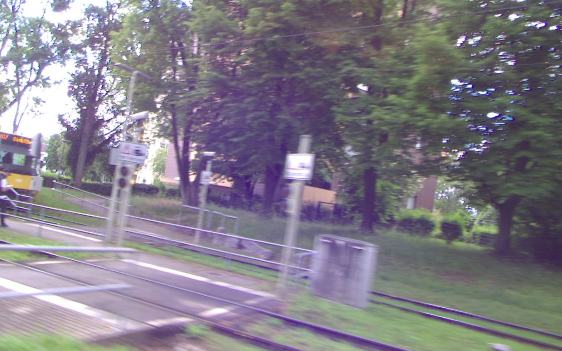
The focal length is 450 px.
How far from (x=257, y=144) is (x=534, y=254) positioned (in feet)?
41.8

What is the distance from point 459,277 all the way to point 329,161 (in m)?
8.06

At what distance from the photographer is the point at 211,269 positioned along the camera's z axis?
1168 centimetres

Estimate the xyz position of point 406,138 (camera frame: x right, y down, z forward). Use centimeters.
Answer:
(392, -112, 1500)

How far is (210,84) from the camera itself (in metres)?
18.0

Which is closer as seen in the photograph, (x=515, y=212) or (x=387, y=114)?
(x=387, y=114)

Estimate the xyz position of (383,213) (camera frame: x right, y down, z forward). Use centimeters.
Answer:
(477, 172, 2209)

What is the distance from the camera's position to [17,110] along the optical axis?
105 ft

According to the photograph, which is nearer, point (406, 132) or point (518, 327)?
point (518, 327)

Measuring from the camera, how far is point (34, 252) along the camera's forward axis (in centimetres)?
1014

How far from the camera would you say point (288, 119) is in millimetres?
17860

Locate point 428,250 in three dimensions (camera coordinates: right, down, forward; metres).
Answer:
(5.45, 2.72, 17.71)

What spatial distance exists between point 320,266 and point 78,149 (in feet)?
110

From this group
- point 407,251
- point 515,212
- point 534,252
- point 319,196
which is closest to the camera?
point 407,251

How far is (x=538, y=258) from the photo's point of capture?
20.3 metres

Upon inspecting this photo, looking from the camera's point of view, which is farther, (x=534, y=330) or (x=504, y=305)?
(x=504, y=305)

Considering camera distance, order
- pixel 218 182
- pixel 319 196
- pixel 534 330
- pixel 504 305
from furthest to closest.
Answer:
1. pixel 218 182
2. pixel 319 196
3. pixel 504 305
4. pixel 534 330

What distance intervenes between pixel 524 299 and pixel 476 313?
257cm

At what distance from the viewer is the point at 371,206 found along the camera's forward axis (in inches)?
864

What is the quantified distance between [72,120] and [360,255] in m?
34.9

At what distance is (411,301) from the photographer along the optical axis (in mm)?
11998

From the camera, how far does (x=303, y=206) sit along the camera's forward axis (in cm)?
3281

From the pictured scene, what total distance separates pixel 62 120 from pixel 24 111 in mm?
4202
